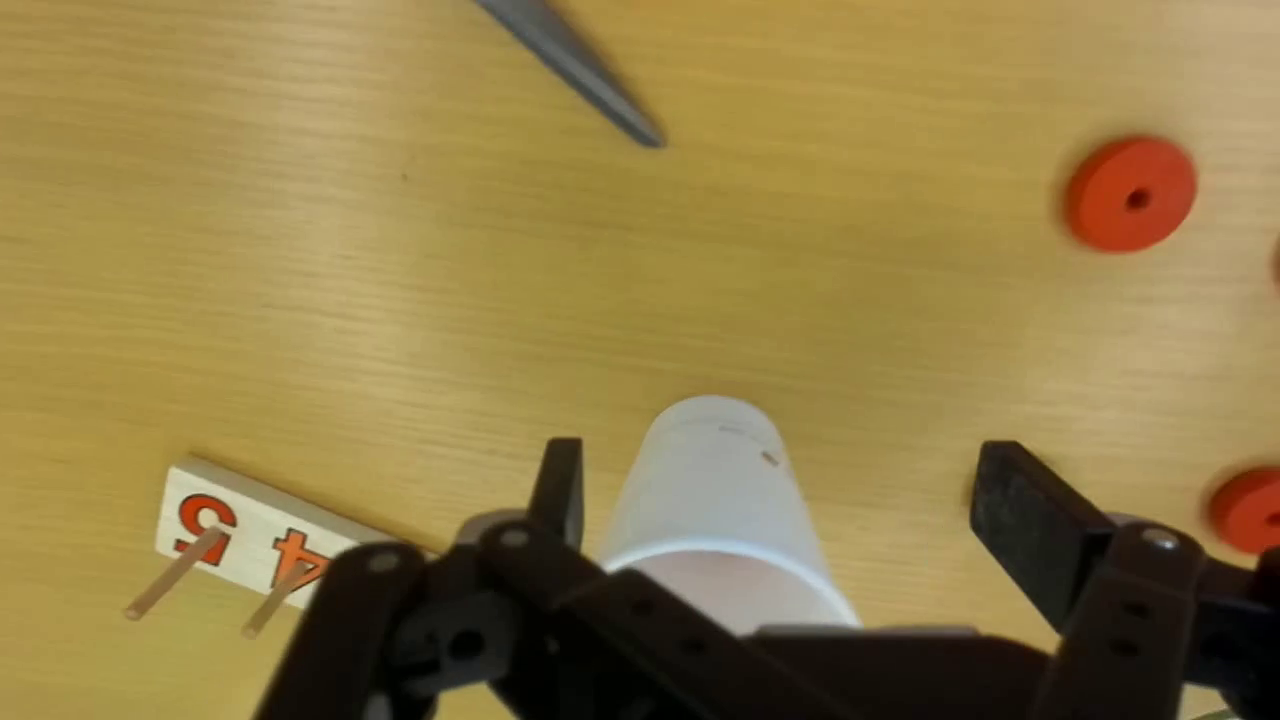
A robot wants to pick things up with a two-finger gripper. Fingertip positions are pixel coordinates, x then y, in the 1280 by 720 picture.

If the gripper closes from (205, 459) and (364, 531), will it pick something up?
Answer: No

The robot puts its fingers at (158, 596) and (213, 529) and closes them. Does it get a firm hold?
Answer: Yes

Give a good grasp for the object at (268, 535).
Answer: [[144, 546], [312, 598]]

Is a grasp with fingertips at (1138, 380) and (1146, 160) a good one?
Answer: No

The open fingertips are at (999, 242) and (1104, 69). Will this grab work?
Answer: No

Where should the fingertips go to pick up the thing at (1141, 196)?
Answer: [[1069, 272], [1186, 106]]

